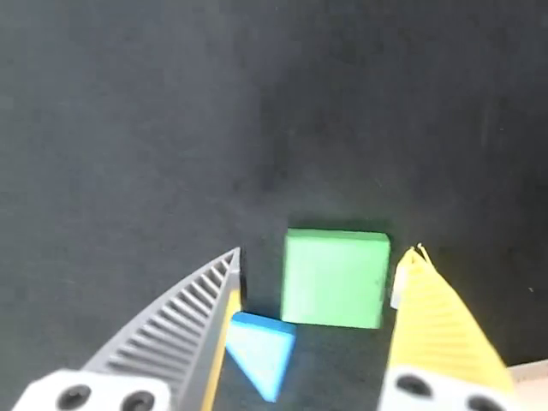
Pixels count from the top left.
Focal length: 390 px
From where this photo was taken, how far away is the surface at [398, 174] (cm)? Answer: 12.9
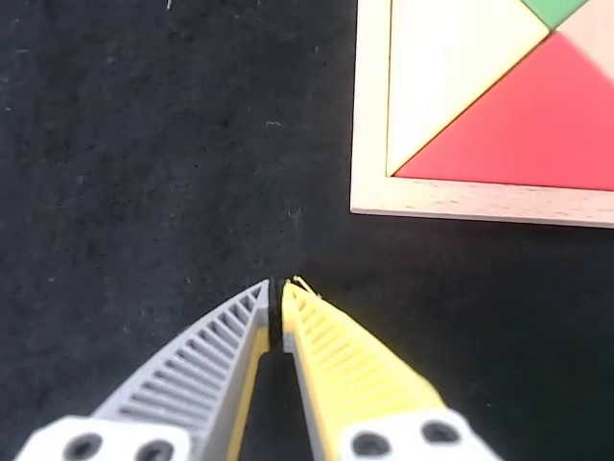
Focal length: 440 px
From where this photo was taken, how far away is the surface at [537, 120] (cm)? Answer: 13.7
